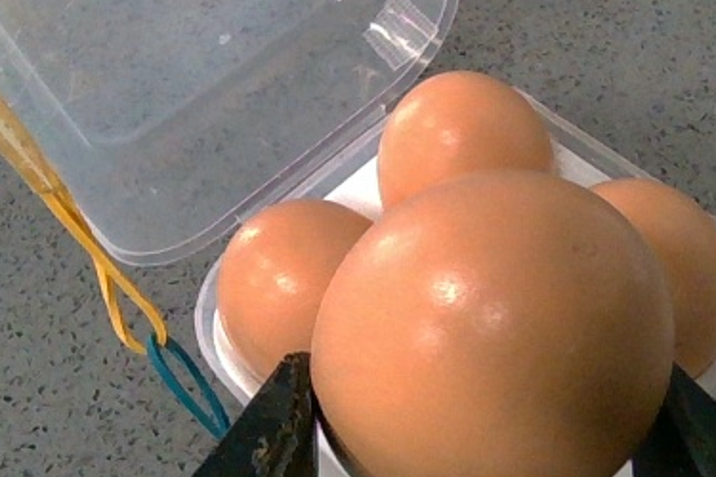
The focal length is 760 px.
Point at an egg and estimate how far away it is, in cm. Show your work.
Location: (493, 338)
Opposite edges: (371, 230), (614, 473)
Size in the image = sqrt((614 - 371)^2 + (473 - 230)^2) = 344 px
True size: about 3.8 cm
Depth = focal length * true size / size in the image = 760 * 3.8 / 344 = 8.4 cm
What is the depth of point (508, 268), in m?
0.081
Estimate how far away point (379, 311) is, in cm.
8.4
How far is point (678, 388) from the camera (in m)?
0.089
